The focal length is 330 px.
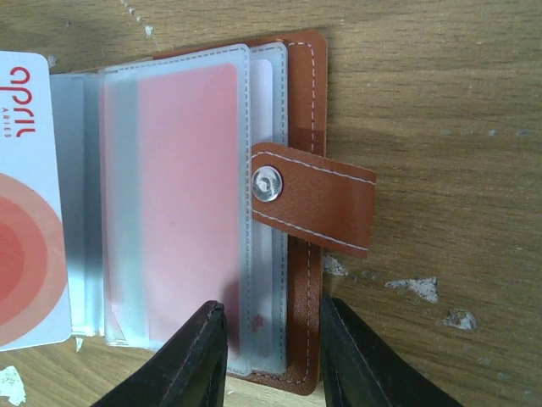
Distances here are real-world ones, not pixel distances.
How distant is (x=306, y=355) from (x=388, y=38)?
90mm

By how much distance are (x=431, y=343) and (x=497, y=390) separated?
0.058 feet

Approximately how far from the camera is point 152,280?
104 millimetres

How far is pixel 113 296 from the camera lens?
0.365 feet

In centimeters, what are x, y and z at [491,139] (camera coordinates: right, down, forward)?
(5.4, -1.6, 8.1)

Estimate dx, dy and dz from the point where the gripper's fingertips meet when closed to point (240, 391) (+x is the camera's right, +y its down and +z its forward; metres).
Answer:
(-0.011, 0.029, 0.014)

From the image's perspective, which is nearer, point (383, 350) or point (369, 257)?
point (383, 350)

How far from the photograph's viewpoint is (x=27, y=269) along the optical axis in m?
0.09

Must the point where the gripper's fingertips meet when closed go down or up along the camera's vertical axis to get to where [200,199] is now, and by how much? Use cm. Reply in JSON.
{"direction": "up", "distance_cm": 3.4}

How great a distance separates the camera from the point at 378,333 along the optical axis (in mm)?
92

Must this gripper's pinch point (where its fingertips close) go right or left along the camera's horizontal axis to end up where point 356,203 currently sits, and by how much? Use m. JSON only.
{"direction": "right", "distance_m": 0.020}

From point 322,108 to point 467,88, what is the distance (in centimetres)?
3.6

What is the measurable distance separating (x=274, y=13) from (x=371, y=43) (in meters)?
0.03

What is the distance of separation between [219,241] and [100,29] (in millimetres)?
98

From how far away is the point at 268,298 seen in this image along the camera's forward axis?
92mm

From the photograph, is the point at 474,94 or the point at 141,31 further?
the point at 141,31

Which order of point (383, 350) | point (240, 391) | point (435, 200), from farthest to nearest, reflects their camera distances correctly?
point (240, 391) → point (435, 200) → point (383, 350)

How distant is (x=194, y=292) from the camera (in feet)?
0.32

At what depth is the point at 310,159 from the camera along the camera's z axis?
0.267 feet

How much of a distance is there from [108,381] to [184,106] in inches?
4.42

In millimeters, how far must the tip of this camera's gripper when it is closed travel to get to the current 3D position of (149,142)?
65

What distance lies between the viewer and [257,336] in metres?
0.09

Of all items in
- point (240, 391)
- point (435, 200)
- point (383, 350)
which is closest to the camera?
point (383, 350)

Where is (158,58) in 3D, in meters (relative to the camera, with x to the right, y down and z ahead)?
(-0.039, -0.051, 0.114)

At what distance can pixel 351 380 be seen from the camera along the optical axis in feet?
0.23

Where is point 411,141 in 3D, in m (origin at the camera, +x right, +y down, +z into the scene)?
(0.037, -0.017, 0.087)

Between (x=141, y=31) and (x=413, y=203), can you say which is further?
(x=141, y=31)
